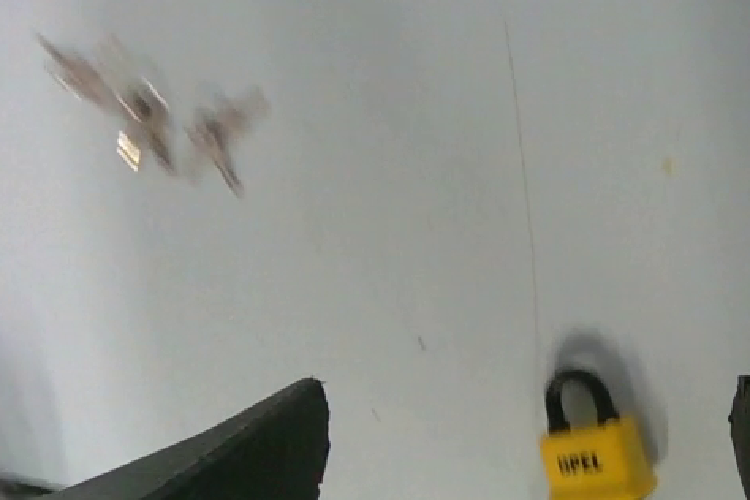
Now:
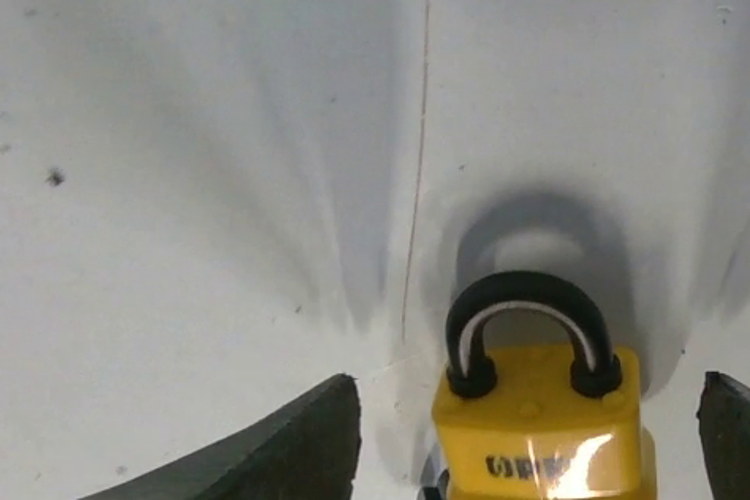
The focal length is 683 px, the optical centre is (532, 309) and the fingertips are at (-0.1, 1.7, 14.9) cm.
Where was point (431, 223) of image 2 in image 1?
[543, 354]
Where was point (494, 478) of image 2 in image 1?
[562, 476]
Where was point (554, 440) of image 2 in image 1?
[585, 446]
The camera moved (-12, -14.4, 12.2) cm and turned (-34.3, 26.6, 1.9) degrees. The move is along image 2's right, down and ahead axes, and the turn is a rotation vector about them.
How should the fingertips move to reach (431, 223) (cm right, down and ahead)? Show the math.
In image 1: (543, 354)
Lens distortion: small
Corrected for the turn = (543, 354) rotated by (34.3, -26.6, -1.9) degrees = (157, -120)
Disparity in y = -120 − 223 = -343 px
Pixels from centre = -120 − 309 = -429 px
Depth = (focal length × move down − pixels from centre × move ahead) ÷ disparity = (683 × (-14.4) − (-429) × 12.2) ÷ (-343) = (-9835.2 − (-5233.8)) ÷ (-343) = -4601.4 ÷ (-343) = 13.4 cm
Right of the camera = (x − centre x) × depth ÷ focal length = (431 − 532) × 13.4 ÷ 683 = -2.0 cm
Down from the camera = (y − centre y) × depth ÷ focal length = (223 − 309) × 13.4 ÷ 683 = -1.7 cm
From the fingertips = (right, down, depth) − fingertips = (-2.0, -1.7, 13.4) − (-0.1, 1.7, 14.9) = (-1.9, -3.4, -1.5) cm
Between the fingers? no
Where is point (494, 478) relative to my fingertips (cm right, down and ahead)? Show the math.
In image 1: (562, 476)
Lens distortion: small
Corrected for the turn = (562, 476) rotated by (34.3, -26.6, -1.9) degrees = (209, 45)
Disparity in y = 45 − 478 = -433 px
Pixels from centre = 45 − 309 = -264 px
Depth = (focal length × move down − pixels from centre × move ahead) ÷ disparity = (683 × (-14.4) − (-264) × 12.2) ÷ (-433) = (-9835.2 − (-3220.8)) ÷ (-433) = -6614.4 ÷ (-433) = 15.3 cm
Right of the camera = (x − centre x) × depth ÷ focal length = (494 − 532) × 15.3 ÷ 683 = -0.9 cm
Down from the camera = (y − centre y) × depth ÷ focal length = (478 − 309) × 15.3 ÷ 683 = 3.8 cm
From the fingertips = (right, down, depth) − fingertips = (-0.9, 3.8, 15.3) − (-0.1, 1.7, 14.9) = (-0.8, 2.1, 0.4) cm
Between the fingers? maybe
